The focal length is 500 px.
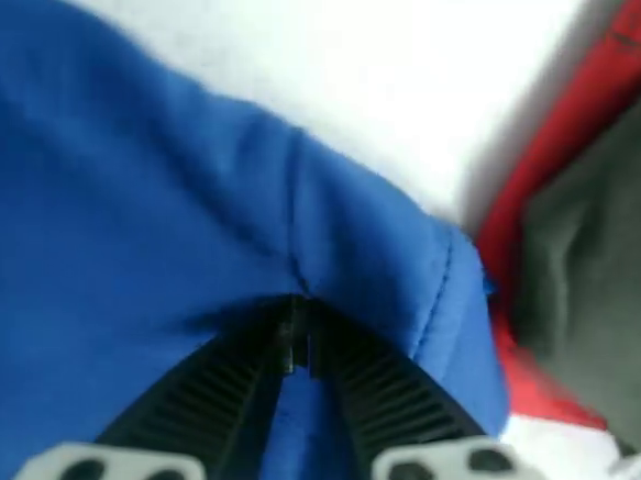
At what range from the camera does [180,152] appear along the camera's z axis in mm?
113

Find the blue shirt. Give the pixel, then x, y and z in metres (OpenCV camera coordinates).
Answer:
(115, 198), at (-0.048, -0.010, 0.117)

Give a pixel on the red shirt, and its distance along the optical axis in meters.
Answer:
[620,56], 0.109 meters

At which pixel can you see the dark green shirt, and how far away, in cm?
(600,287), 10.1 cm

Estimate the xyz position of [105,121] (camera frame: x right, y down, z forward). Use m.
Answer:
(-0.048, -0.026, 0.111)

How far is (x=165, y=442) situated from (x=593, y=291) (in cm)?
8.6

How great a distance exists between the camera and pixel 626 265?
97 mm

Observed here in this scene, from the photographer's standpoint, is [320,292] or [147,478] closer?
[147,478]

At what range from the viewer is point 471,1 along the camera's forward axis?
112 mm

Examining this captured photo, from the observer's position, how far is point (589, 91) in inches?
4.43

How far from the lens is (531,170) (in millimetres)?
118

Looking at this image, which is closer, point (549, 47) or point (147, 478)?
point (147, 478)

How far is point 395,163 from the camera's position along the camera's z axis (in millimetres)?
121

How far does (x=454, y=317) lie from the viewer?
0.399 feet

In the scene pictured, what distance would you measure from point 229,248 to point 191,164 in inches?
0.90

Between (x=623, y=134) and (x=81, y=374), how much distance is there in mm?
139

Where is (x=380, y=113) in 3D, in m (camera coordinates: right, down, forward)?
(0.014, -0.030, 0.117)

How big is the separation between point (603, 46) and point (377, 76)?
51mm

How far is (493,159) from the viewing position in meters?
0.12
